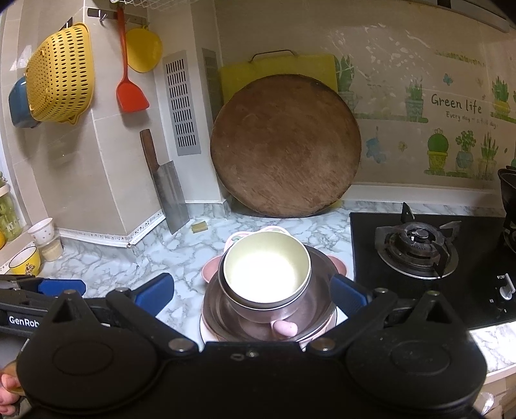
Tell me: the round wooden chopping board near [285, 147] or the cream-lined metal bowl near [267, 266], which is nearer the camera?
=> the cream-lined metal bowl
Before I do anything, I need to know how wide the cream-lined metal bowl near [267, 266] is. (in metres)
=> 0.109 m
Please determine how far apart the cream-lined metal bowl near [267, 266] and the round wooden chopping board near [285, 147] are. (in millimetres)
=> 335 mm
